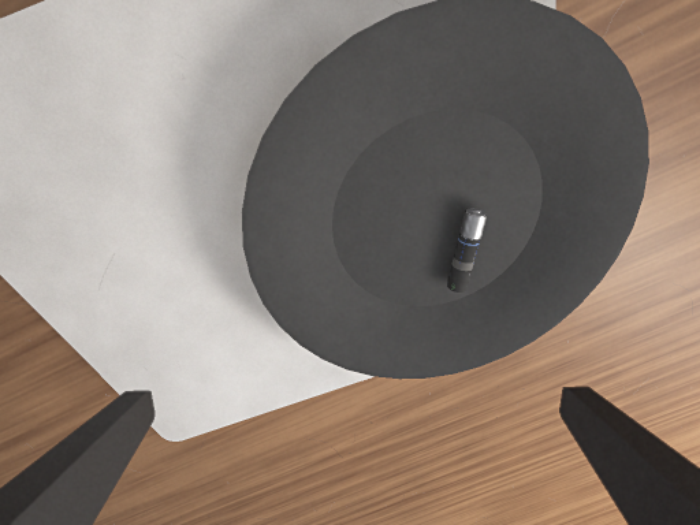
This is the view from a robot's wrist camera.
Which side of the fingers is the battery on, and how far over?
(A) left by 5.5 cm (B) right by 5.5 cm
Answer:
B
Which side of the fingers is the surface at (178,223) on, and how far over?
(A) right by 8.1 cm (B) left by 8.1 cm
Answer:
B
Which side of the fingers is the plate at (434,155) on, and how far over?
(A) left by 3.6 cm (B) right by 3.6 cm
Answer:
B
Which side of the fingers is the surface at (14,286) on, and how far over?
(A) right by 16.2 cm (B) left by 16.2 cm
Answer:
B
